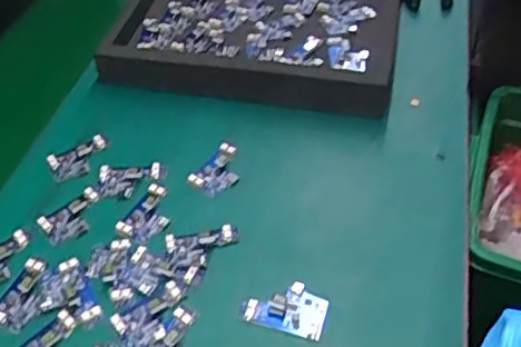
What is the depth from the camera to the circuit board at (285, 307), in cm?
46.2
